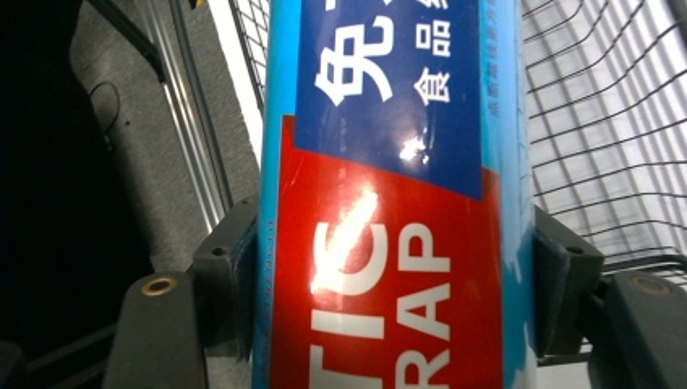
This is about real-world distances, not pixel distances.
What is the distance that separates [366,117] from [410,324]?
0.124 feet

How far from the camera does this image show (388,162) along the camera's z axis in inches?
2.48

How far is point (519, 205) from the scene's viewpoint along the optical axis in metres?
0.068

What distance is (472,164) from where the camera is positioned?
0.208 feet

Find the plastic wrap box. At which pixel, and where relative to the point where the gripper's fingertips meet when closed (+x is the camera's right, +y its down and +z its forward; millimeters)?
(389, 211), offset (-1, -4, -51)

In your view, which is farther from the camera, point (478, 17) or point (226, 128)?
point (226, 128)

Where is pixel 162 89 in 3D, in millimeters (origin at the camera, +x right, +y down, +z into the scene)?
(-583, -338, 1128)

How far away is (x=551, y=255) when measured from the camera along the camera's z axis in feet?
0.241

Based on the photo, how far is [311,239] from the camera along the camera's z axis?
66mm

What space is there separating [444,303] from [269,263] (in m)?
0.034

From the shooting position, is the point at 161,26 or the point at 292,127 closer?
the point at 292,127

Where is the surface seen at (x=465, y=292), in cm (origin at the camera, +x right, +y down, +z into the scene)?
(2.2, 1.7, 6.2)

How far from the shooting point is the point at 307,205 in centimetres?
6.7

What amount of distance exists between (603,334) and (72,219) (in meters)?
1.229

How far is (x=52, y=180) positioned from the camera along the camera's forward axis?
975mm

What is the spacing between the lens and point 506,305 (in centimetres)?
6.5

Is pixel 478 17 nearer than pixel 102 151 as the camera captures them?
Yes

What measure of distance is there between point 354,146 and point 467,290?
0.033 metres
